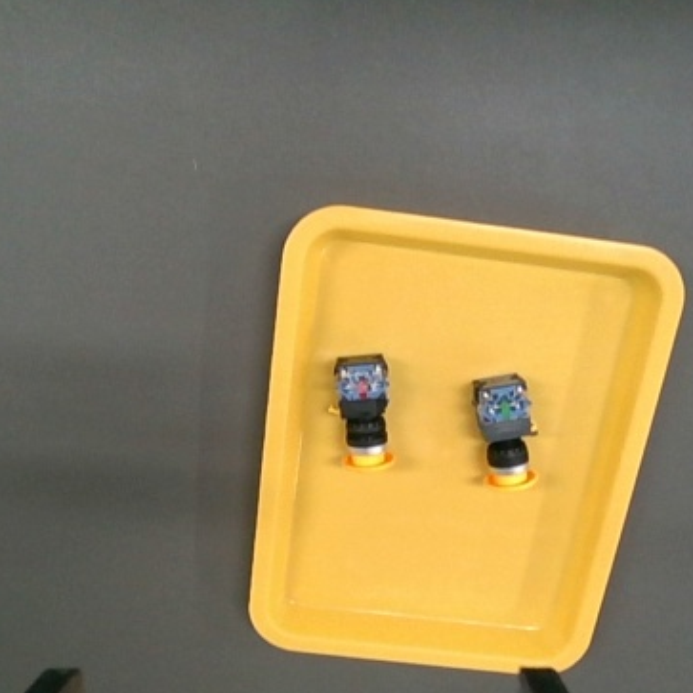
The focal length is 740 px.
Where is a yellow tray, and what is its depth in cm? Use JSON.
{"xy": [417, 564], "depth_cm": 57.9}
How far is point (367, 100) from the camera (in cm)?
46.9
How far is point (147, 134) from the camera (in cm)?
47.7
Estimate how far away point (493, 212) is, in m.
0.491
